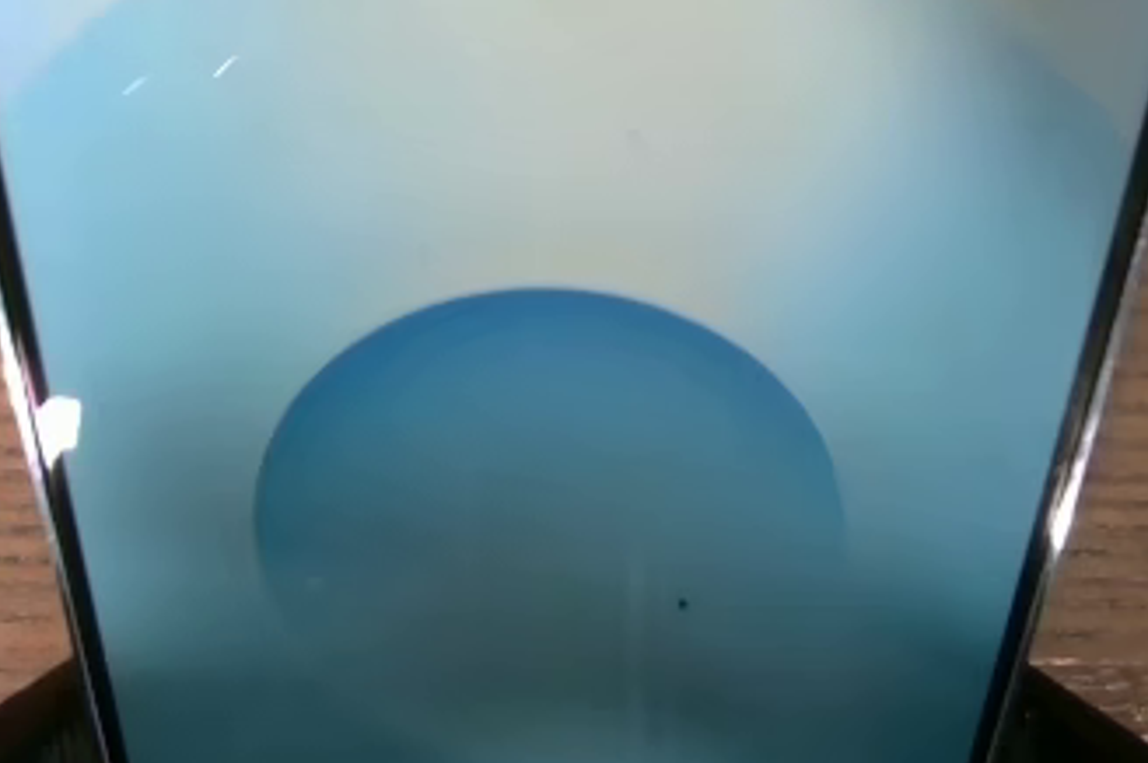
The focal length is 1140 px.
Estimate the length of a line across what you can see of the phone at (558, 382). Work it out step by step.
Real size ≈ 7.0 cm
Endpoints: (10, 376), (1101, 389)
Apparent size = √((1101 − 10)² + (389 − 376)²) = 1091 px
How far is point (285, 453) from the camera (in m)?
0.074
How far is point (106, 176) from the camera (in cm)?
6.6
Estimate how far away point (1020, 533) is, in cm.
7.7
